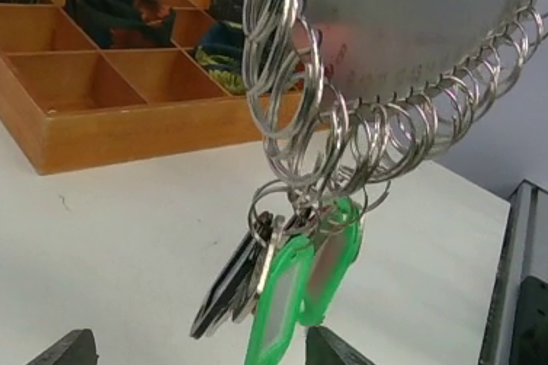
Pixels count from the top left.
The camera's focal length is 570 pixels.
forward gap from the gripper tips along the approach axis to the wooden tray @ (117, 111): 27.0 cm.
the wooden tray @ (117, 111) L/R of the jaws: Left.
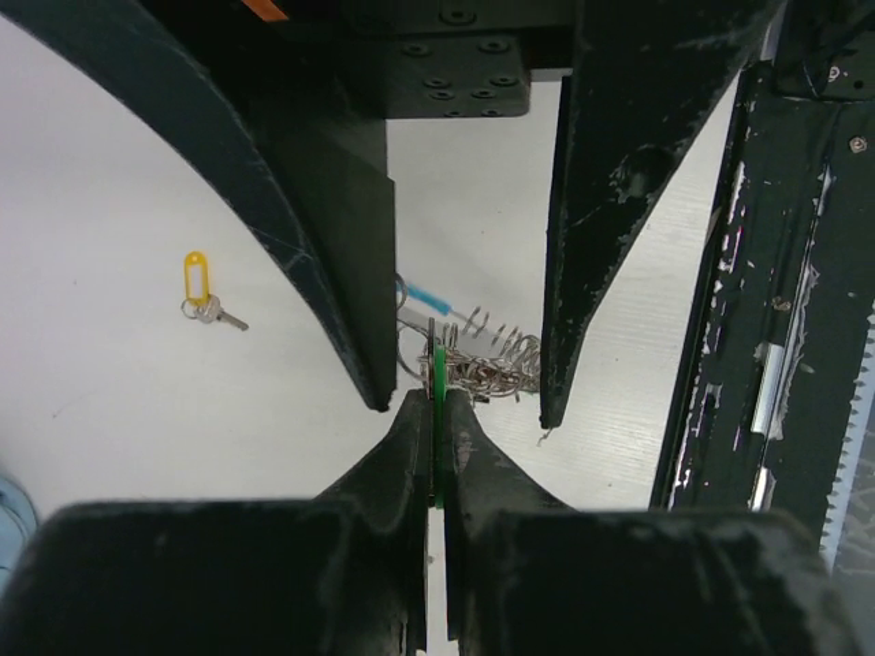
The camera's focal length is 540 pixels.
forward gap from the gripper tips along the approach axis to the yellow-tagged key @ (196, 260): 27.1 cm.
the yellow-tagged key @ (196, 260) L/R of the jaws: Left.
